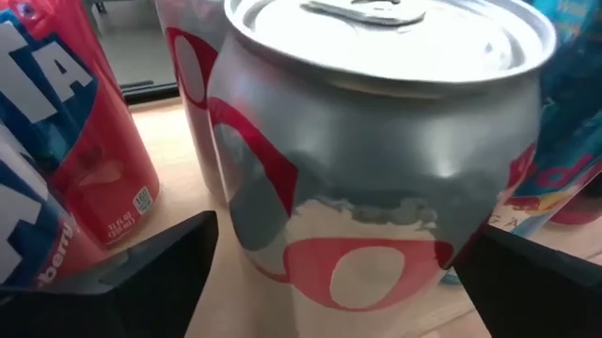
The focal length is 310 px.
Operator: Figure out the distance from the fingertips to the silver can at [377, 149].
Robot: 61 millimeters
